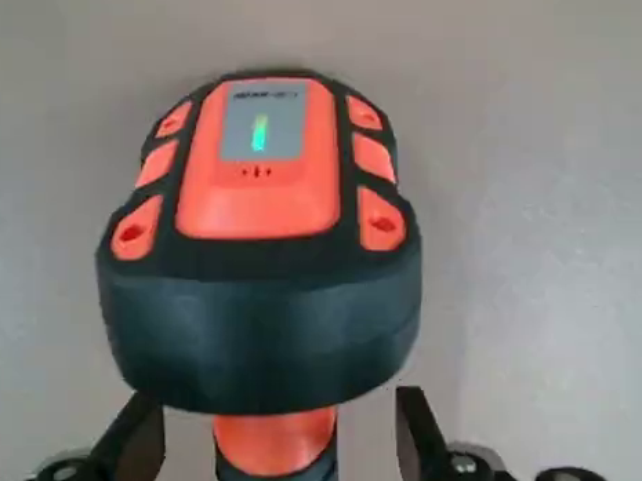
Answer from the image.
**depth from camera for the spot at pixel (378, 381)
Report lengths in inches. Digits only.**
4.3

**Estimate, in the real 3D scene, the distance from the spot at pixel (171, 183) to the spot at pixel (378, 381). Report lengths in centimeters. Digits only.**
6.2

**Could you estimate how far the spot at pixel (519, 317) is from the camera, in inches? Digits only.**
7.7

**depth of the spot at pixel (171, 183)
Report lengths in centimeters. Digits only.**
12.0

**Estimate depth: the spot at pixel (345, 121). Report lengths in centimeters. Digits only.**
14.2

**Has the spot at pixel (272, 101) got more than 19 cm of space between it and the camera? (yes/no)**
No.

